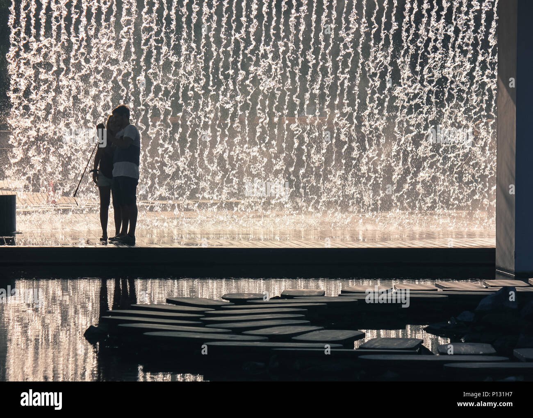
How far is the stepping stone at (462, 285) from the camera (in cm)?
1063.3
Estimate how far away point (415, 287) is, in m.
10.50
